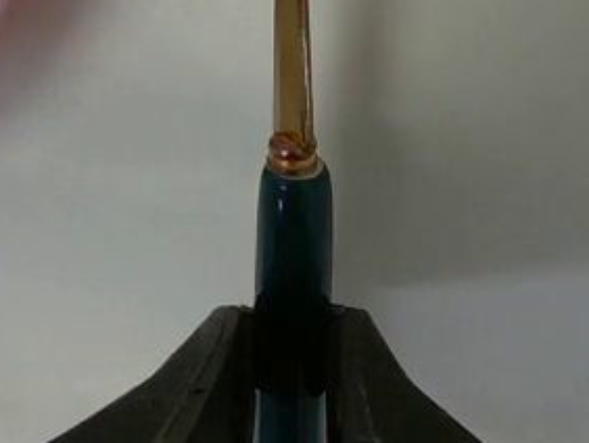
I'm trying to figure out if the gold utensil at x=295, y=40 or the spot at x=19, y=216 is closer to the camera. Which?
the gold utensil at x=295, y=40
What's the camera depth reading for the spot at x=46, y=95?
14.8 cm
Which lies at a shorter distance from the camera: the spot at x=59, y=78 or the spot at x=301, y=400?
the spot at x=301, y=400
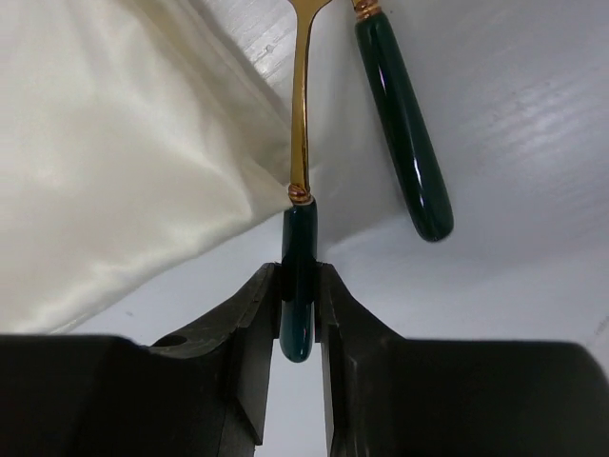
I'm trying to figure out if the spot at x=103, y=107 or the spot at x=98, y=209 is closer to the camera. Which?
the spot at x=103, y=107
What's the camera depth reading for the gold utensil at x=297, y=276?
14.1 cm
Which lies at a shorter distance from the camera: the spot at x=516, y=246 or the spot at x=299, y=141?
the spot at x=299, y=141
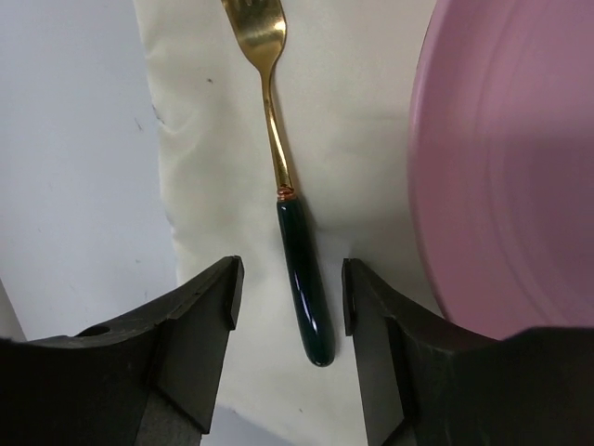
I'm trying to figure out if the fork at x=299, y=265 or the pink plate at x=506, y=158 is closer to the camera. Which?
the pink plate
What's the camera depth reading for the cream mat at x=209, y=167?
17.2 cm
Which lies at a shorter distance from the camera: the spot at x=347, y=330 or the spot at x=283, y=277?
the spot at x=347, y=330
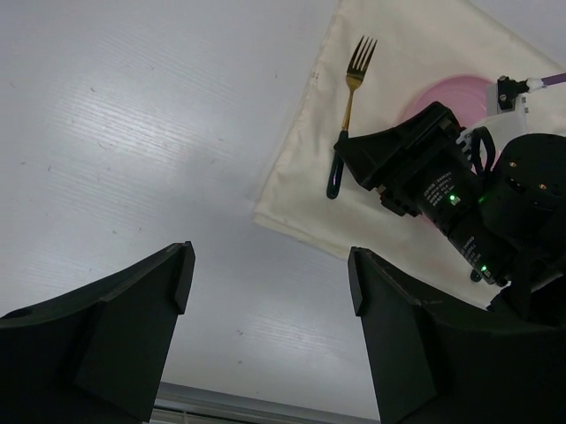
I'm trying to figure out if the spot at x=437, y=403 or the spot at x=95, y=201 is closer to the camera. Which?
the spot at x=437, y=403
What's the camera depth reading for the fork at x=351, y=93?
41.5 cm
Which lies at a shorter distance from the camera: the spot at x=245, y=339 or the spot at x=548, y=204?
the spot at x=548, y=204
